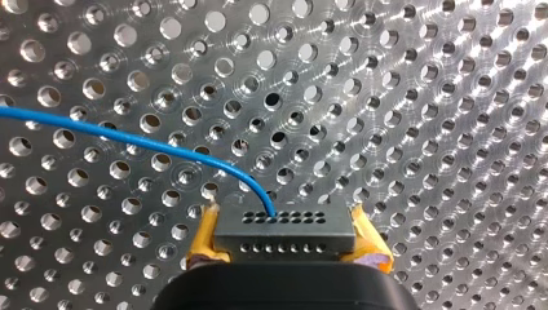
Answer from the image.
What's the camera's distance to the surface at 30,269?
The camera is 8.0 inches from the surface at 30,269.
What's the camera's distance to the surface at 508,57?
The camera is 7.9 inches from the surface at 508,57.
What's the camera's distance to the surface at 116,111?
The camera is 7.2 inches from the surface at 116,111.
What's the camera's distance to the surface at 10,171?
The camera is 7.3 inches from the surface at 10,171.
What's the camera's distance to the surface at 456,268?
The camera is 9.5 inches from the surface at 456,268.
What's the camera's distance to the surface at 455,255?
The camera is 9.4 inches from the surface at 455,255.
